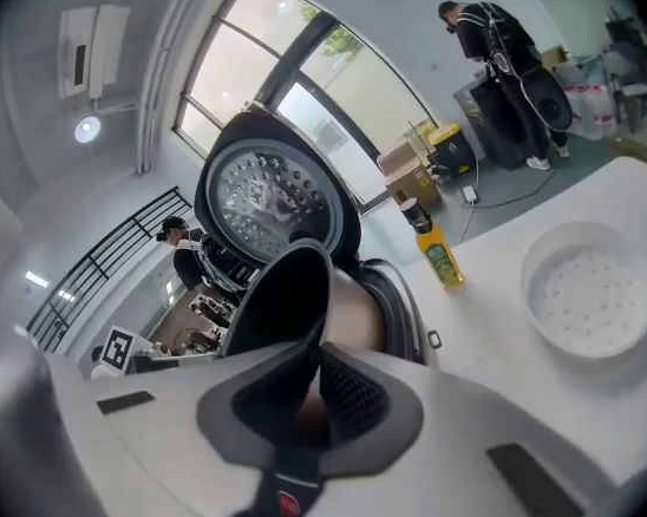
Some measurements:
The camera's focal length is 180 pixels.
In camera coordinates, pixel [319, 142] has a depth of 254 centimeters.
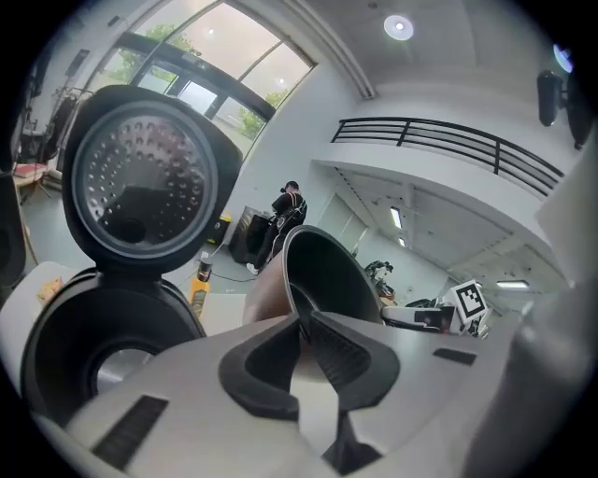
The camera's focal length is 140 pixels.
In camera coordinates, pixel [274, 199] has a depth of 285 centimeters.
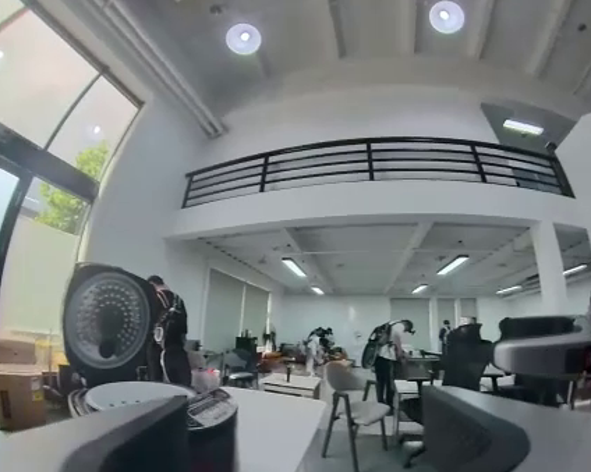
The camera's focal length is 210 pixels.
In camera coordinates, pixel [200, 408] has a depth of 25 centimeters.
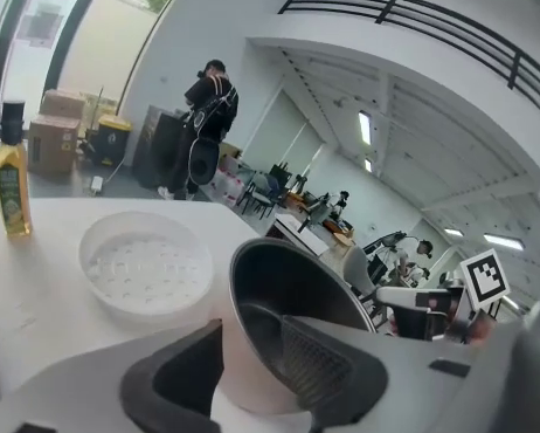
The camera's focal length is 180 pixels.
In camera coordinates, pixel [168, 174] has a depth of 173 centimeters.
